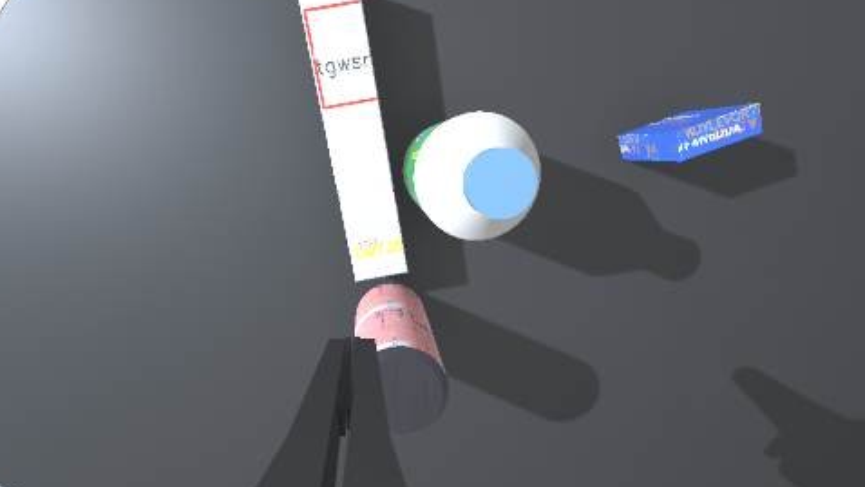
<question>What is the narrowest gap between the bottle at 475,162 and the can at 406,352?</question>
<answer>Around 0.06 m</answer>
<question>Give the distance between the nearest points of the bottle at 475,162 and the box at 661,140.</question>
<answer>Around 0.09 m</answer>
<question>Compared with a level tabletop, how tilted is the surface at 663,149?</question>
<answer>Around 90 deg</answer>
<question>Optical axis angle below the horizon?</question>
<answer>Around 77 deg</answer>
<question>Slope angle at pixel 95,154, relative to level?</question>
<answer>Around 0 deg</answer>
